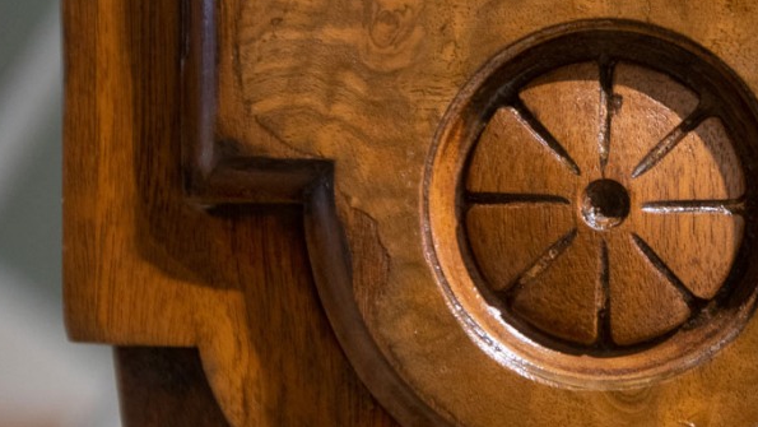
**Not the pixel distance, the real one: how far is the surface at x=199, y=221 from the carved rosette medallion at x=608, y=203 (cm)? Tell me briefly.**
It comes to 6.3 cm.

**Need depth of the carved rosette medallion from the camera. In cm, please. Tell me briefly.**
Roughly 27.0 cm from the viewpoint.

**does the camera sit more than 60 cm from the surface at x=645, y=23**
no

**I'd like the distance from the camera to the surface at x=473, y=181. In cm, please. Tell me briefly.**
Somewhere near 27.1 cm.

**distance from camera to the surface at x=398, y=125 (cm)? Tell me briefly.**
Looks like 26.4 cm.

**Find the distance between the surface at x=199, y=221 and the camera. In cm, please. Tell me briefly.**
Maybe 28.1 cm.

**If you measured straight from the surface at x=645, y=23 to the surface at x=398, y=125 with a ruler, what would you get (cm)? Tell me briefly.**
I'd say 3.8 cm.

